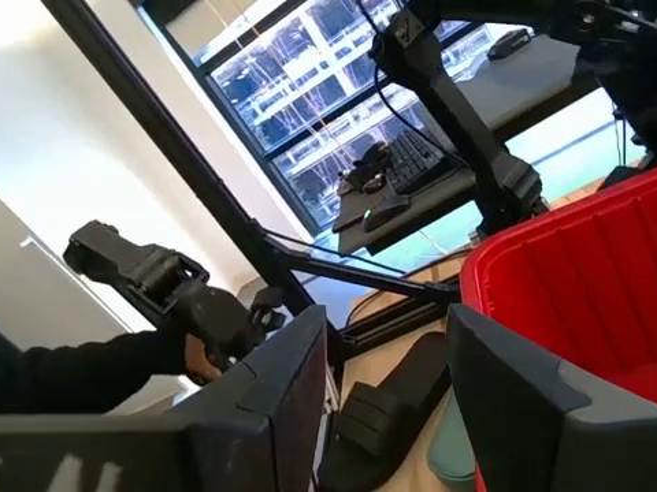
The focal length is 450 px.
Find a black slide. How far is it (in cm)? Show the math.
Position in the image: (386, 412)
Edge pixels: (351, 393), (417, 434)
Apparent size = √((417 − 351)² + (434 − 393)²) = 78 px
True size ≈ 10.2 cm
Depth = focal length × true size ÷ apparent size = 450 × 10.2 ÷ 78 = 58.8 cm
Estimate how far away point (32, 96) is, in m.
2.85
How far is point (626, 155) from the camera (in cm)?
55.5
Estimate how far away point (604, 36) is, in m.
0.42
